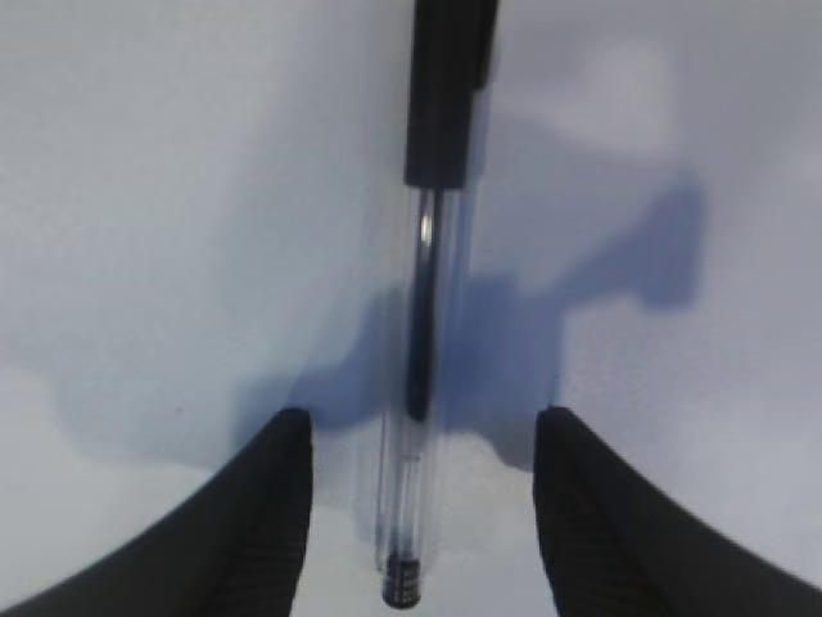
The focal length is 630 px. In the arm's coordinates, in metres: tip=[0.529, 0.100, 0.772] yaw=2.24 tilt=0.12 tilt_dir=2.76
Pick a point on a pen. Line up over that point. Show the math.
Pen: at (424, 323)
Where the gripper would land: (423, 454)
Offset right in the picture ≈ 0.000 m
Offset up in the picture ≈ 0.028 m
Picture right, in the arm's axes = (cos(yaw), sin(yaw)) = (cos(2.24), sin(2.24)) = (-0.620, 0.784)
Picture up, in the arm's axes = (-sin(yaw), cos(yaw)) = (-0.784, -0.620)
Move = offset right · picture right + offset up · picture up = 0.000 · (-0.620, 0.784) + 0.028 · (-0.784, -0.620) = (-0.022, -0.017) m
Goal = tip + move = (0.529, 0.100) + (-0.022, -0.017) = (0.507, 0.083) m
Length of the move = √((-0.022)² + (-0.017)²) = 0.028 m
Lined up to begin with (within 0.02 m)? 0.028 ≥ 0.02, so no
